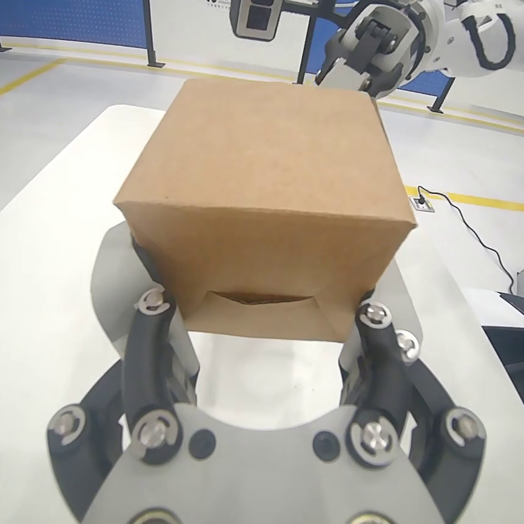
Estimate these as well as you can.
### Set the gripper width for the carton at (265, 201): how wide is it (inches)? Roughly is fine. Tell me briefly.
Something like 3 in.

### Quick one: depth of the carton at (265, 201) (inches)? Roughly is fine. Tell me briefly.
3 in from the camera.

